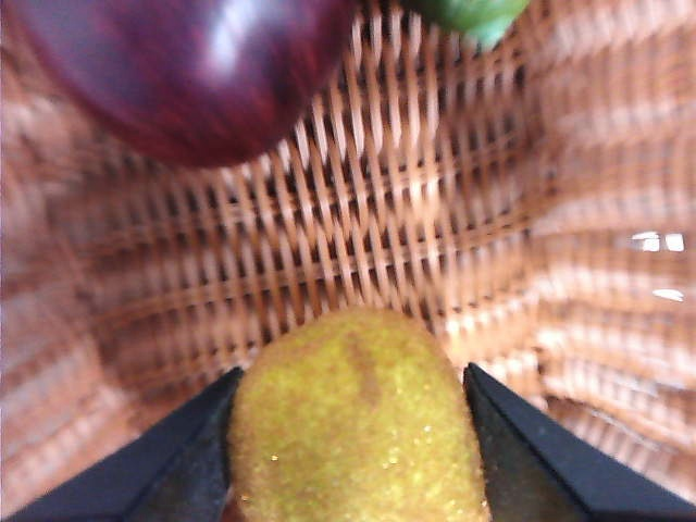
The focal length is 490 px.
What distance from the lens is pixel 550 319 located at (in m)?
0.15

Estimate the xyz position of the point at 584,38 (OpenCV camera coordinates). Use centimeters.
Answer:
(5.2, -5.1, 11.4)

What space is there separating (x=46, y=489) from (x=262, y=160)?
10.3 centimetres

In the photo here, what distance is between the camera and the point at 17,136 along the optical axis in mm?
127

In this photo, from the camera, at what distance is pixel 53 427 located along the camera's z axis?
131 millimetres

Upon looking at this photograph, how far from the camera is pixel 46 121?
0.13m

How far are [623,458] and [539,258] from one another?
6.1 cm

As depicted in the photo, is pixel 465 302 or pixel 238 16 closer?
pixel 238 16

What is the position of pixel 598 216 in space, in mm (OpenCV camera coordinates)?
(61, -11, 125)

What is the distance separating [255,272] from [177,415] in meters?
0.06

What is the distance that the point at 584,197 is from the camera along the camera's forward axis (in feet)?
0.42

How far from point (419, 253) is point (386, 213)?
1.6 cm

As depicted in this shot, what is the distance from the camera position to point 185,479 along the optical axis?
0.287 feet

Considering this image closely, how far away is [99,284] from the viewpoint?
14.4cm

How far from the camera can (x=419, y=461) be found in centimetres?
9.3

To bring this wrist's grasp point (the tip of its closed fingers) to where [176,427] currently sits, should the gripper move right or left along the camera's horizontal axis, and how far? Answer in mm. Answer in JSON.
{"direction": "left", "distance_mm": 34}

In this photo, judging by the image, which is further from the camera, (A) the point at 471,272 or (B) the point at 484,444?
(A) the point at 471,272

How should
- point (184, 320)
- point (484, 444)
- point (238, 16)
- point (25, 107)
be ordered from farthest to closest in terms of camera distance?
1. point (184, 320)
2. point (25, 107)
3. point (484, 444)
4. point (238, 16)

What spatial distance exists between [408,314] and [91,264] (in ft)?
0.31

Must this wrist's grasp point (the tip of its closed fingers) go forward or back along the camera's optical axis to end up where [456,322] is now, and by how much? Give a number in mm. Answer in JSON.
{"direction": "forward", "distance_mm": 36}

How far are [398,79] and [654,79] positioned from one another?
0.204 feet

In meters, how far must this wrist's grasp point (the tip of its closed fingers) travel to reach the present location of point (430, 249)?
0.05

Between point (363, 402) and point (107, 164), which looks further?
point (107, 164)

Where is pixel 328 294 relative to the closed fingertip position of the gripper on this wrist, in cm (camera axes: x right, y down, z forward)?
(-0.9, -2.0, 2.9)

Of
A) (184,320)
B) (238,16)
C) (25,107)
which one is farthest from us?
(184,320)

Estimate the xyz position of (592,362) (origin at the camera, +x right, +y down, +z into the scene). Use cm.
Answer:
(6.8, 2.9, 14.2)

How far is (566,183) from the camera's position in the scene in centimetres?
13.1
